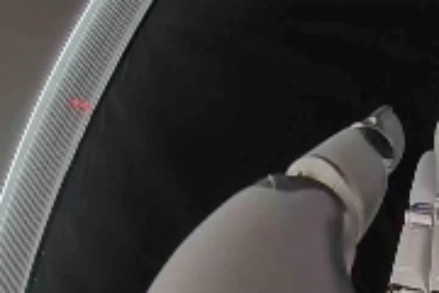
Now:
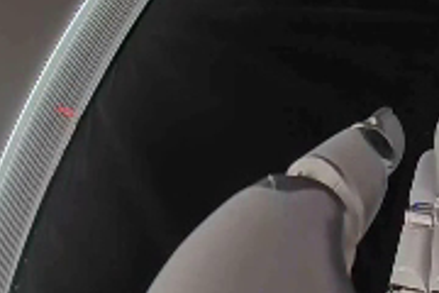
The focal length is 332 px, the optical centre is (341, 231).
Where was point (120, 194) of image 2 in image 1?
[136, 182]
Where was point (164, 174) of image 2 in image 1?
[180, 161]
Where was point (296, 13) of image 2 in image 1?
out of view
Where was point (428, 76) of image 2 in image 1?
out of view
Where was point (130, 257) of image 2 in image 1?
[147, 244]
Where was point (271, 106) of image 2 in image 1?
[287, 89]
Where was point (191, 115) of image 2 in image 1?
[206, 102]
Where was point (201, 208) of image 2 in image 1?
[218, 193]
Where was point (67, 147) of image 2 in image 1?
[80, 139]
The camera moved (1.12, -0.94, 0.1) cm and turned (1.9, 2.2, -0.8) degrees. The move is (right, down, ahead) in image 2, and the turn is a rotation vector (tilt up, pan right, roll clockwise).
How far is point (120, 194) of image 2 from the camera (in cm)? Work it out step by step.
In image 1: (136, 182)
Lens distortion: too large to triangulate
Depth ≈ 87.0 cm
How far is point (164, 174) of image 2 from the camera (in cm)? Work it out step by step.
In image 1: (180, 161)
Lens distortion: too large to triangulate
Depth ≈ 83.1 cm
